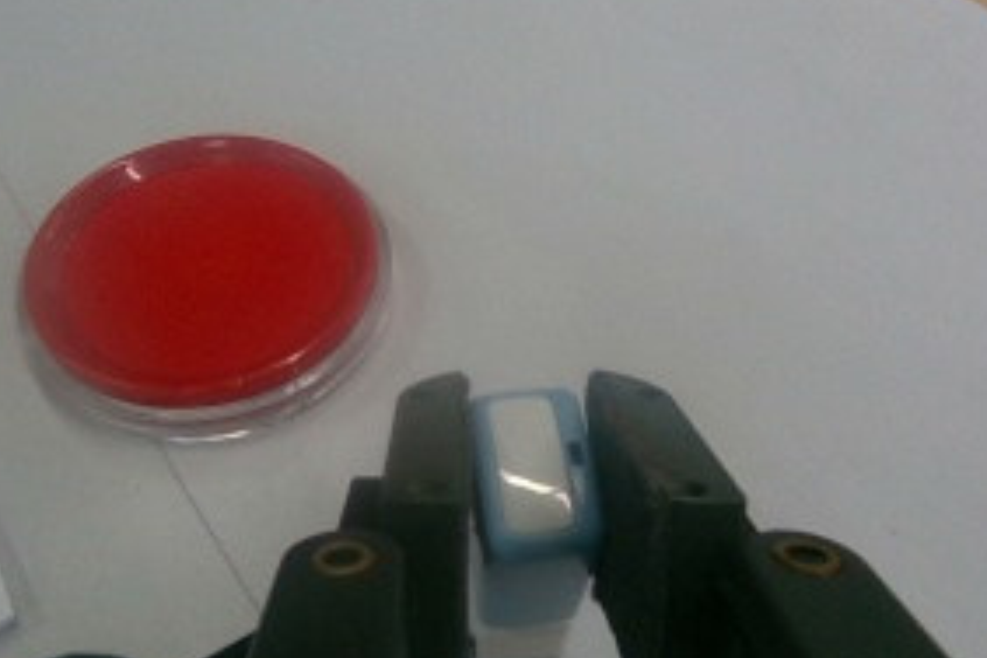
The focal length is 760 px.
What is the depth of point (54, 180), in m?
0.196
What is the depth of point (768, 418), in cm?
16.7
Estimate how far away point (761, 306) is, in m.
0.184
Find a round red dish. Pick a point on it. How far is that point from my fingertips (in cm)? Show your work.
Where the fingertips would meet: pixel (520, 439), depth ≈ 11.2 cm
Round red dish: pixel (208, 267), depth ≈ 16.7 cm
Ahead = object depth - fingertip depth = 16.7 - 11.2 = 5.5 cm
Right of the fingertips ≈ -6.4 cm
Down from the fingertips ≈ -3.4 cm
Total distance = sqrt(ahead^2 + right^2 + down^2) = sqrt(5.5^2 + (-6.4)^2 + (-3.4)^2) = 9.1 cm
